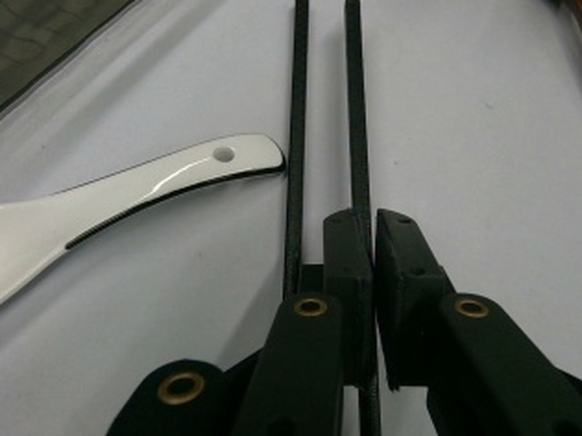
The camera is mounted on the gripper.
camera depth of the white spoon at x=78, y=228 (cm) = 11.8
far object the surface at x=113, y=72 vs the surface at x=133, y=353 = surface at x=113, y=72
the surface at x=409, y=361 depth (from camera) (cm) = 7.5
